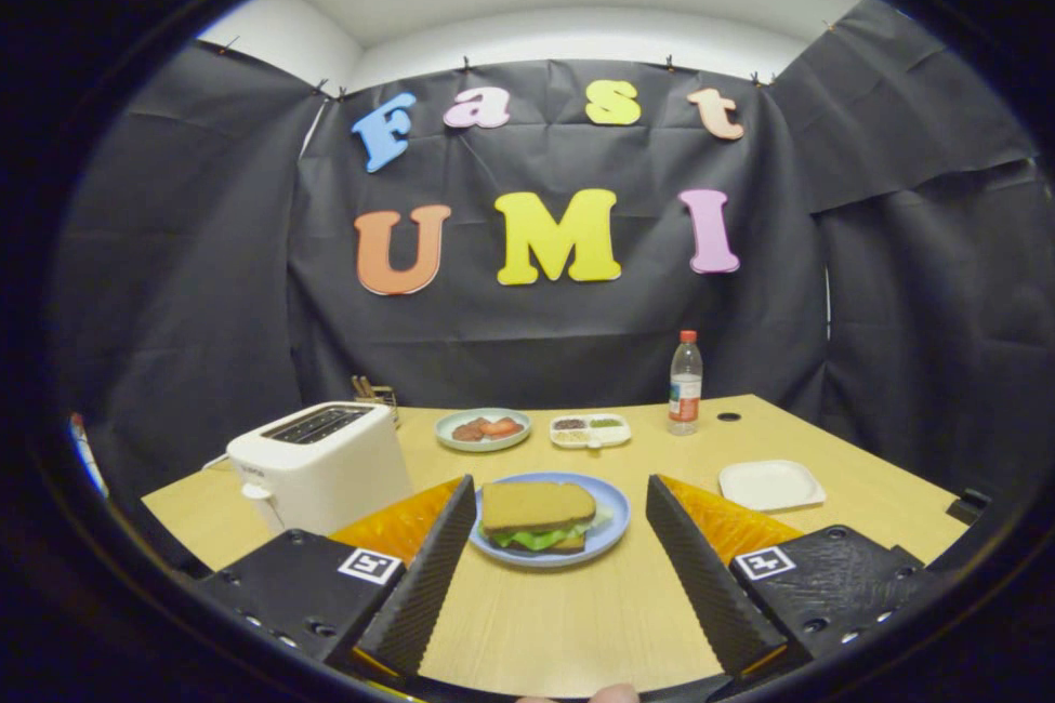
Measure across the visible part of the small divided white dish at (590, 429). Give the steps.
Actual size ≈ 16.3 cm
Edge pixels: (549, 434), (630, 429)
Size in the image = √((630 - 549)² + (434 - 429)²) = 81 px
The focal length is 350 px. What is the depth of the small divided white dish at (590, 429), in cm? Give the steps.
Distance from the camera = focal length · actual size / size in the image = 350 · 16.3 / 81 = 70.4 cm
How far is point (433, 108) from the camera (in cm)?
93.2
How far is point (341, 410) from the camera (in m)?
0.371
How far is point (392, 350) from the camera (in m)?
0.932
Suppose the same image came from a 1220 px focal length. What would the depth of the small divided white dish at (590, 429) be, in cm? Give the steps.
Distance from the camera = focal length · actual size / size in the image = 1220 · 16.3 / 81 = 245.5 cm
